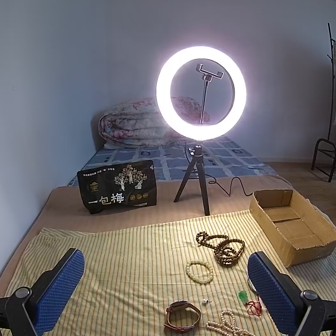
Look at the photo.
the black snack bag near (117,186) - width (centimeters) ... 12.2
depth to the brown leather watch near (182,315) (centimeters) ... 30.0
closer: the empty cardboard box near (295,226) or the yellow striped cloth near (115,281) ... yellow striped cloth
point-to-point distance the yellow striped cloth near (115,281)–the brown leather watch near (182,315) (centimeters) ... 15.3
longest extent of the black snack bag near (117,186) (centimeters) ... 23.6
